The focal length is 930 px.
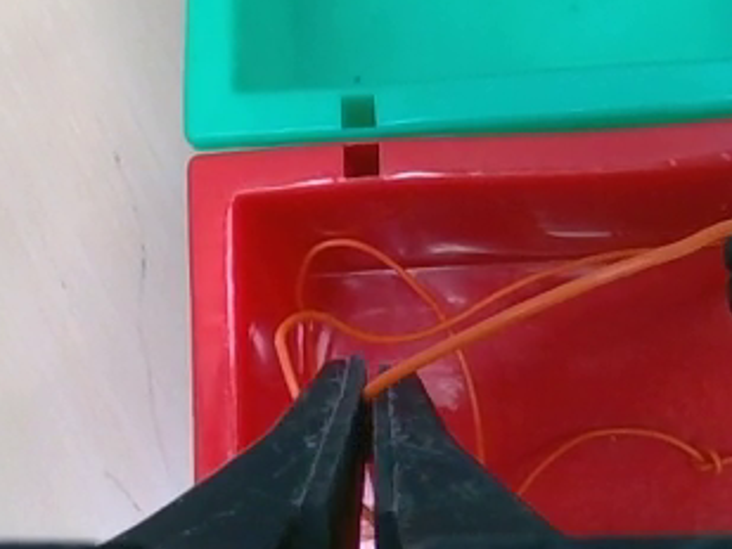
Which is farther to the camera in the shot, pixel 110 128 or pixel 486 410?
pixel 110 128

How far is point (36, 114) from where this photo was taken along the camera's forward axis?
27.7 centimetres

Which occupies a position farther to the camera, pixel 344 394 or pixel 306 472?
pixel 344 394

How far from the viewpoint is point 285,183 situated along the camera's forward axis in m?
0.18

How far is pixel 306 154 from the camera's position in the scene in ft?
0.60

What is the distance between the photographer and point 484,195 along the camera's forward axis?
7.27 inches

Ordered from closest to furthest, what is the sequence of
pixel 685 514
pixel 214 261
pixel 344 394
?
1. pixel 344 394
2. pixel 214 261
3. pixel 685 514

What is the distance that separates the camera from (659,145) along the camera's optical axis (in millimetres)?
175

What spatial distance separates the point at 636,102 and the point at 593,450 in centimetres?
10.1

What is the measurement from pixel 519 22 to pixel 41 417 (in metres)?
0.17

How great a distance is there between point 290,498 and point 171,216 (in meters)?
0.19

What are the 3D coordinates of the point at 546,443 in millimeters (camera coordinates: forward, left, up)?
(240, -47, -44)

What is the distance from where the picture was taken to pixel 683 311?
242 millimetres

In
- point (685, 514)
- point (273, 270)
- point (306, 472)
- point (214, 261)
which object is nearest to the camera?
point (306, 472)

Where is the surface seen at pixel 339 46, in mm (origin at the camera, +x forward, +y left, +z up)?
(266, 7, 65)

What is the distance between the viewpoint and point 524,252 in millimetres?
232

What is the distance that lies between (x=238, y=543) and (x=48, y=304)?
0.20m

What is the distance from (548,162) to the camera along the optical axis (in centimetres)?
17.7

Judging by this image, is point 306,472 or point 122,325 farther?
point 122,325

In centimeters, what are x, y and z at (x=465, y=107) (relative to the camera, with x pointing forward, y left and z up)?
(17.9, -1.9, 3.2)

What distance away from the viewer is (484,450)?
241 millimetres

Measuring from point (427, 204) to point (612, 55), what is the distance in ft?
0.32

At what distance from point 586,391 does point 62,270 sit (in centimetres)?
15.0
